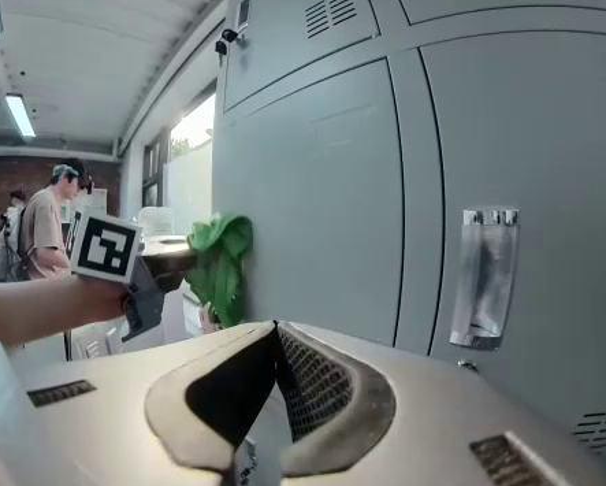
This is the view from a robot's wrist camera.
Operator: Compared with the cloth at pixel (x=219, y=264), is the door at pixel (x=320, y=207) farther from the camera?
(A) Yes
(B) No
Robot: B
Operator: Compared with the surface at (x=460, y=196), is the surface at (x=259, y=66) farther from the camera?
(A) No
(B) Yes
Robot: B
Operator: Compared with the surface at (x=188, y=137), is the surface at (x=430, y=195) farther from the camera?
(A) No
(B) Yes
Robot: A
